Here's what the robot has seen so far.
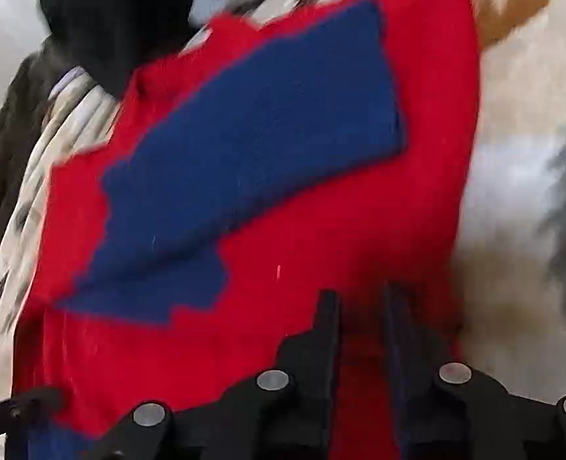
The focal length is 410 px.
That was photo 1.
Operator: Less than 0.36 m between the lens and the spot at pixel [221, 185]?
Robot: Yes
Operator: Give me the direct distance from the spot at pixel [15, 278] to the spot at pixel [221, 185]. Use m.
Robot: 0.469 m
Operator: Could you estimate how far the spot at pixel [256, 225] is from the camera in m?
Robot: 0.174 m
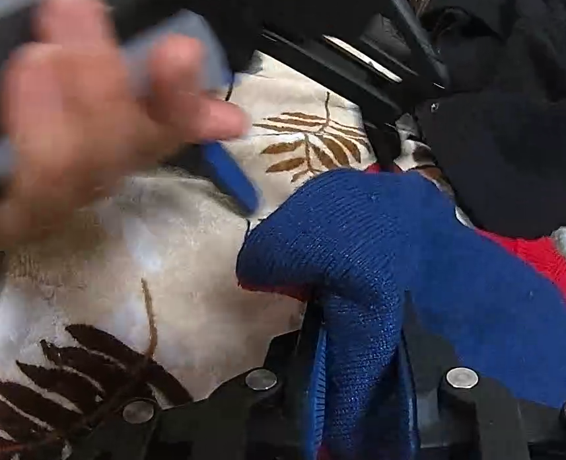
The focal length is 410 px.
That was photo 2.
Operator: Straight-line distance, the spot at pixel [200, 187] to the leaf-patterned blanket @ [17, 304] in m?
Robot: 0.129 m
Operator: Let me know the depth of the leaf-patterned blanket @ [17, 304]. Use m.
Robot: 0.138 m
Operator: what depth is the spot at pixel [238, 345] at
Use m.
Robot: 0.171 m
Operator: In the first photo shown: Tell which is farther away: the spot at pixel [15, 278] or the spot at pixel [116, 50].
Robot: The spot at pixel [15, 278]
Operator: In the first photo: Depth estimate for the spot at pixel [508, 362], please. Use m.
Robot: 0.094 m
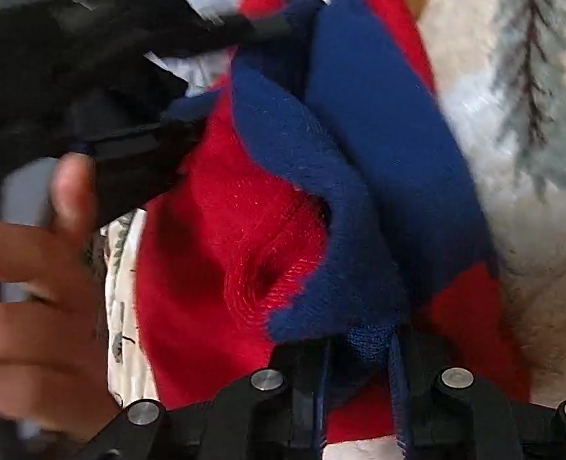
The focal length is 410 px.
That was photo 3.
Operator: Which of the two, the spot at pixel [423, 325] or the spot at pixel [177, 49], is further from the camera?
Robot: The spot at pixel [177, 49]
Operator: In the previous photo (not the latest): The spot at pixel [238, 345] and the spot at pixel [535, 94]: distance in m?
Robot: 0.340 m
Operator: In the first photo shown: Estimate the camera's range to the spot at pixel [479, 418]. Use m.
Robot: 0.062 m
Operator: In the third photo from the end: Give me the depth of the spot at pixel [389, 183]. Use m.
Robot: 0.139 m
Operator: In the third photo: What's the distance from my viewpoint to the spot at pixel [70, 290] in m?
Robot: 0.109 m
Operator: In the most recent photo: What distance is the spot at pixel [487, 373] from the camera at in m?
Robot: 0.093 m
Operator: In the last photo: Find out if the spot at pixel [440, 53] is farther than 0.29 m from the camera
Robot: No
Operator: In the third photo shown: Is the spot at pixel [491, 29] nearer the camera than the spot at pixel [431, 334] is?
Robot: No
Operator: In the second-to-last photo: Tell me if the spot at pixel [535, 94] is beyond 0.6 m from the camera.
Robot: No
